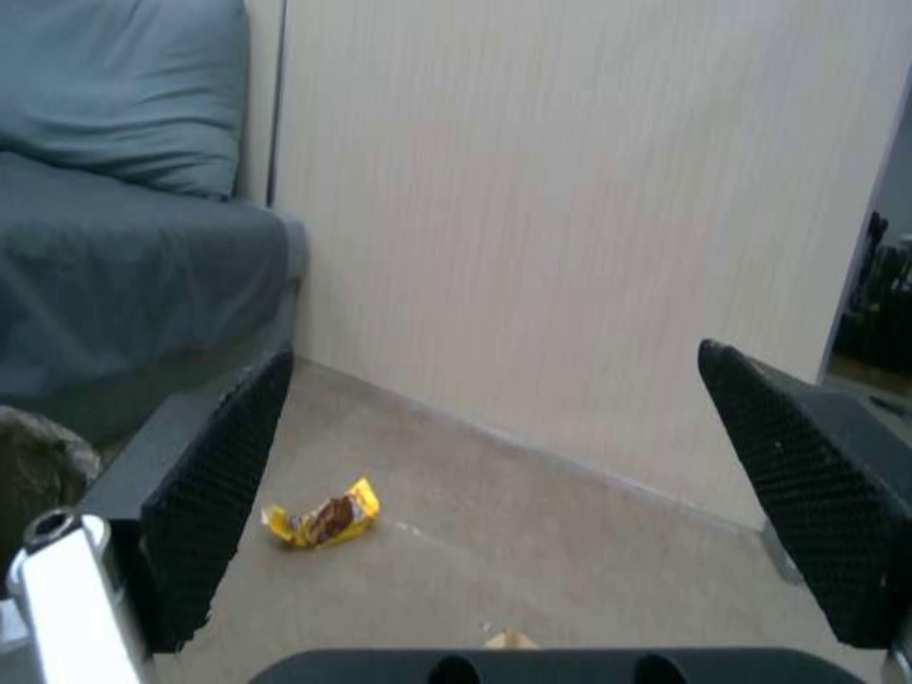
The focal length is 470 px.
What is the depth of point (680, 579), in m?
0.83
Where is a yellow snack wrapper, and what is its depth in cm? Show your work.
Location: (343, 519)
Edges: (274, 533), (378, 502)
Size in the image = √((378 - 274)² + (533 - 502)²) = 109 px
Actual size ≈ 16.8 cm
Distance from the camera = focal length · actual size / size in the image = 470 · 16.8 / 109 = 72.4 cm
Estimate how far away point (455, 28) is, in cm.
103.4
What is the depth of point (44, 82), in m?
0.99
